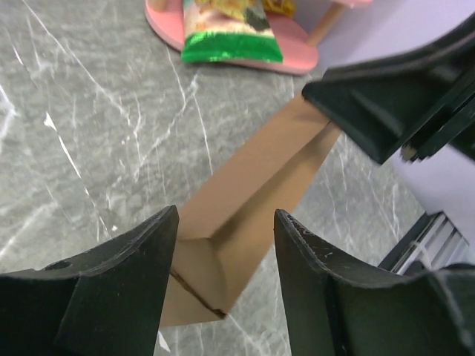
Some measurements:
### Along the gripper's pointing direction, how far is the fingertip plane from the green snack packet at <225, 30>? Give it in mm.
401 mm.

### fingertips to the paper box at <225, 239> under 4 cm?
Yes.

